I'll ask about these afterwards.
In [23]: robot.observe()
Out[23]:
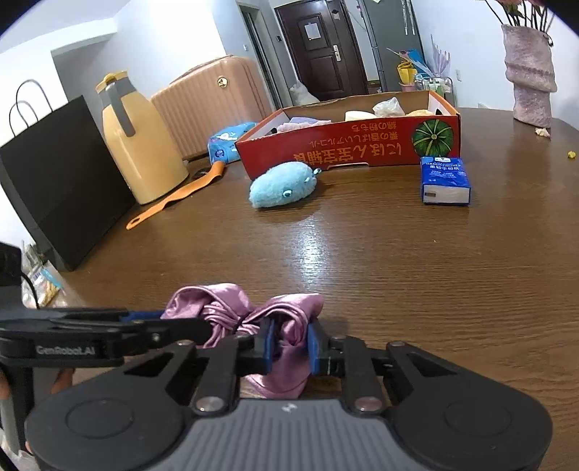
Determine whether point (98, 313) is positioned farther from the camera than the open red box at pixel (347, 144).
No.

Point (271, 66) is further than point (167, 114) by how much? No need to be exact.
103 in.

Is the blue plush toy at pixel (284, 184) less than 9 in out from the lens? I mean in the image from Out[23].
No.

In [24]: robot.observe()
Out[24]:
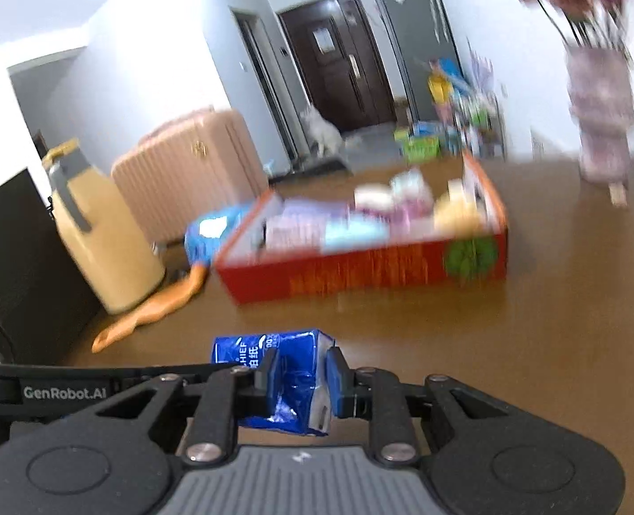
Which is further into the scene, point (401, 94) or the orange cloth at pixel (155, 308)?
Point (401, 94).

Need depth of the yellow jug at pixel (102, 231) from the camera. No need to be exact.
18 in.

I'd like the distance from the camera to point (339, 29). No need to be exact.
147 in.

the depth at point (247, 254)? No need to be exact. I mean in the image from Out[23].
11 in.

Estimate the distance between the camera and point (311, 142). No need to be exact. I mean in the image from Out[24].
162 in.

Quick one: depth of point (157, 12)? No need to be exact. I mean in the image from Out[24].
82 in.

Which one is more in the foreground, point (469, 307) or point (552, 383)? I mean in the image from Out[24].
Point (552, 383).

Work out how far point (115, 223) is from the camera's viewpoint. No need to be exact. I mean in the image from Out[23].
21 in.

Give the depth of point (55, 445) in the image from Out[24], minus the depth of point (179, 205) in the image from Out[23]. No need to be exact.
-16 in.

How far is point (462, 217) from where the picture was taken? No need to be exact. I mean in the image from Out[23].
9 in.

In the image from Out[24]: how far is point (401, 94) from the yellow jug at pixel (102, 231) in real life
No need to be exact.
177 in.

